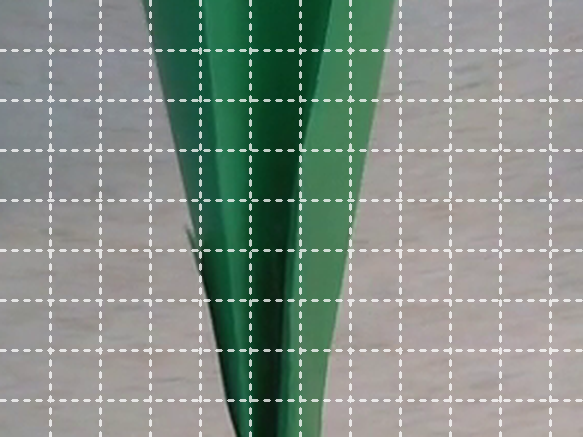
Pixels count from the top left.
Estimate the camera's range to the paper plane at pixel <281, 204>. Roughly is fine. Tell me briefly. Roughly 105 mm.
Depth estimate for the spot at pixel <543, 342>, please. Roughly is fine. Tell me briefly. Around 334 mm.
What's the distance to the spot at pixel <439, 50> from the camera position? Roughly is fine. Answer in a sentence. It's roughly 375 mm from the lens.
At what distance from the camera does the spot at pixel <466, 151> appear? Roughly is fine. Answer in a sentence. Its depth is about 360 mm.
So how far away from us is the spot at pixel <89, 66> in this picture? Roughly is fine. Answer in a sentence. The camera is 362 mm from the spot at pixel <89, 66>.
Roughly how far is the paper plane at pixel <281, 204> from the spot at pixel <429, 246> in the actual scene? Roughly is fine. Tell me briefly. roughly 248 mm
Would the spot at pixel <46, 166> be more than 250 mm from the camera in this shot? yes
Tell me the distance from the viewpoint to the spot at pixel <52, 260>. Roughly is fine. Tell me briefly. Close to 333 mm.
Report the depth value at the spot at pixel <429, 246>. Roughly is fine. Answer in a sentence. The depth is 345 mm.
